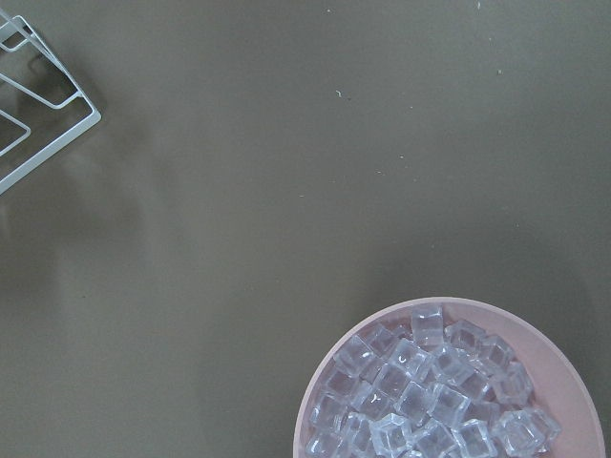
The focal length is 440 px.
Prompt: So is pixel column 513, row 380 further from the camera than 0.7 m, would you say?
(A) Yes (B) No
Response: B

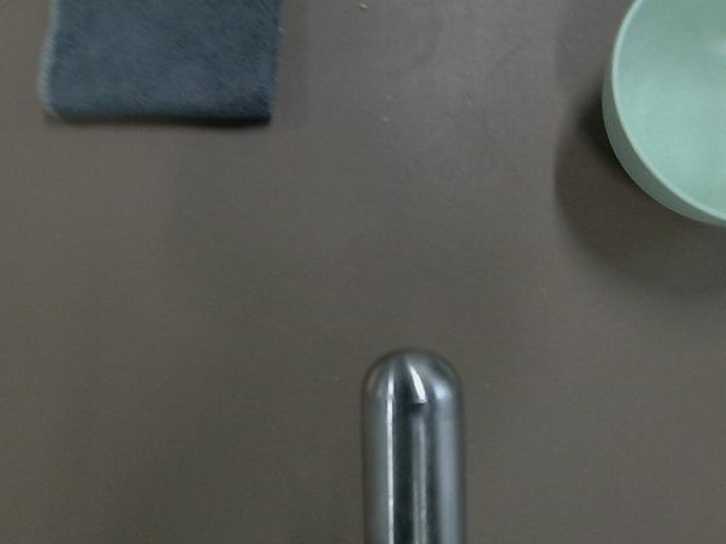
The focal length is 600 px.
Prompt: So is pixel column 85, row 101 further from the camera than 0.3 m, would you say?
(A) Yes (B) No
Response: A

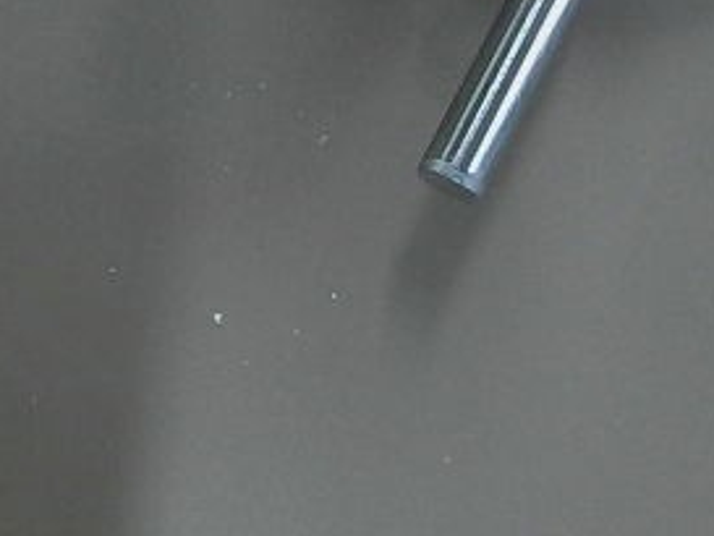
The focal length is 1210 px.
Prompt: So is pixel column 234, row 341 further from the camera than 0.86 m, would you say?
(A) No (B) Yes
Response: A

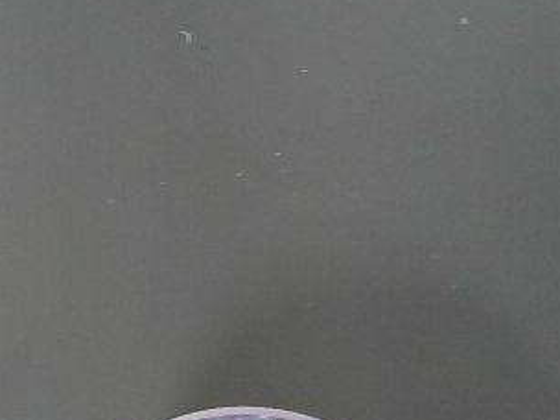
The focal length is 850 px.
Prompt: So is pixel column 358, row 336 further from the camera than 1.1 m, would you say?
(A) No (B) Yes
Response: A

